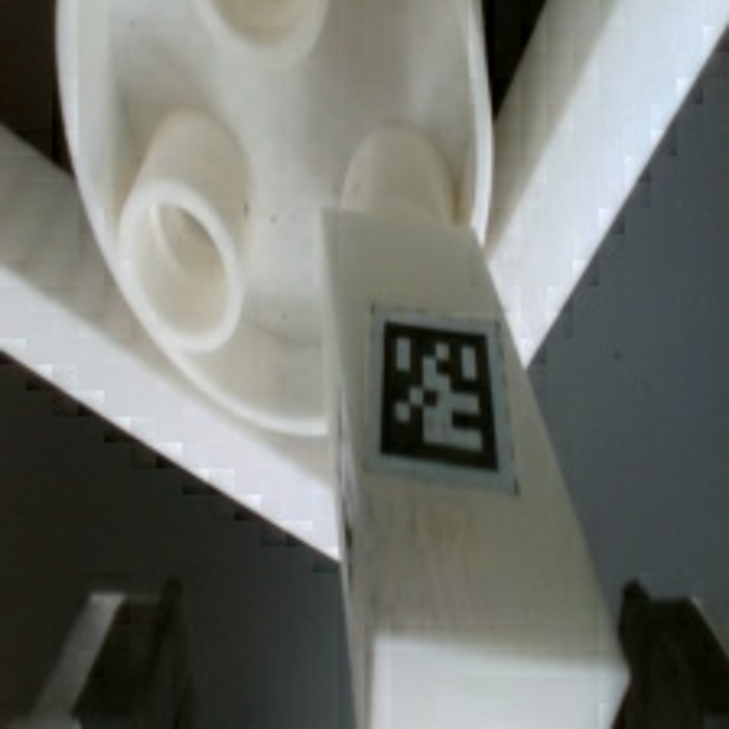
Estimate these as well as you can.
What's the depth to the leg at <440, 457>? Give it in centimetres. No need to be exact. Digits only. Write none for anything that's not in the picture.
9

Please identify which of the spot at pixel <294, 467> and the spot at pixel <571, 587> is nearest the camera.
spot at pixel <571, 587>

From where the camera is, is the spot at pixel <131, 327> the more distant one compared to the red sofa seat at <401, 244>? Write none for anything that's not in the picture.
none

